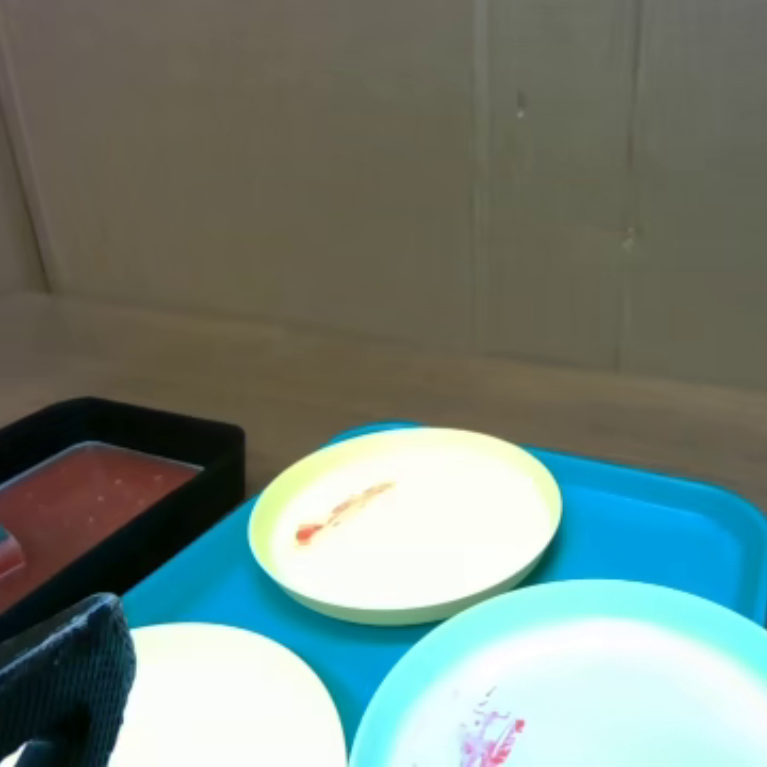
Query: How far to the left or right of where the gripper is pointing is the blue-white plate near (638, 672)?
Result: 0.079 meters to the right
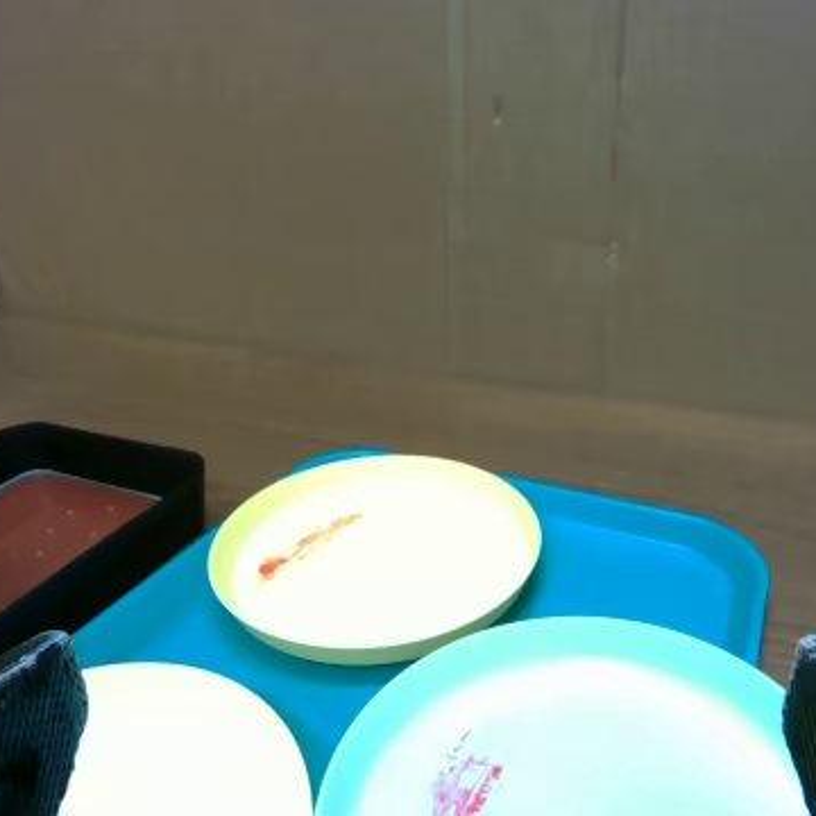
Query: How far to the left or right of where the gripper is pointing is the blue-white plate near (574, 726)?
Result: 0.058 meters to the right
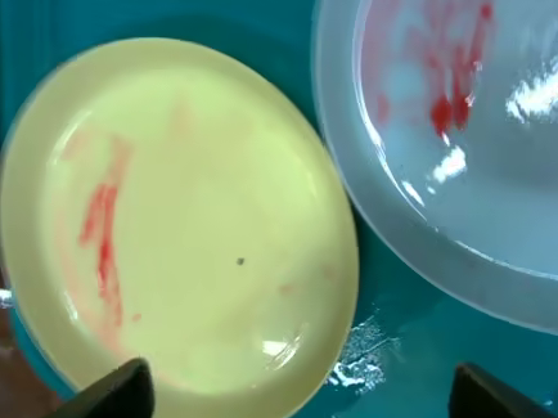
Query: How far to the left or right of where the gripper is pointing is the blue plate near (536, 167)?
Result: 0.088 meters to the right
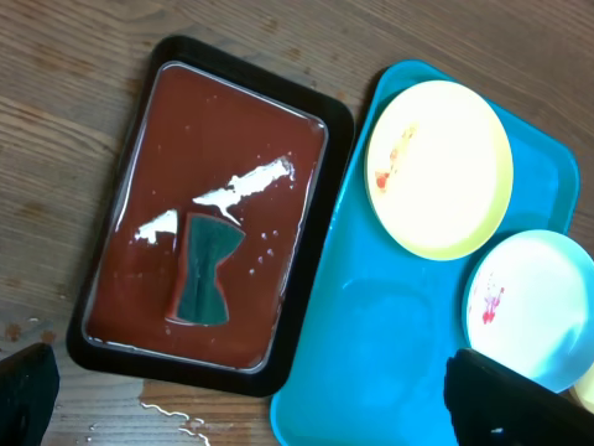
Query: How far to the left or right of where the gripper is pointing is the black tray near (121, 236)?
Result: 0.111 meters to the left
